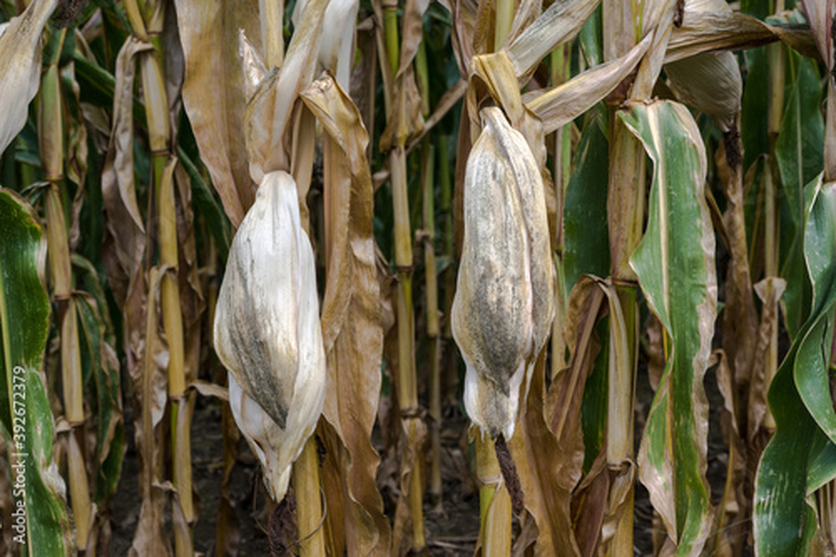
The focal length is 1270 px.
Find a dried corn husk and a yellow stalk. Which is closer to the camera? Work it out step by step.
Dried corn husk: pixel (502, 275), depth ≈ 91.8 cm
Yellow stalk: pixel (64, 291), depth ≈ 124.7 cm
Compare the depths: 91.8 < 124.7
Closer: dried corn husk
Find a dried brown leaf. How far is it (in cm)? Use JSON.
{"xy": [122, 183], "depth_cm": 124.1}
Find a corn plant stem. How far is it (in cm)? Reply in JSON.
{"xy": [403, 286], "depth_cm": 142.1}
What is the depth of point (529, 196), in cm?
93.1
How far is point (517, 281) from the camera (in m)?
0.919
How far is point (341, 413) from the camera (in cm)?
103.2
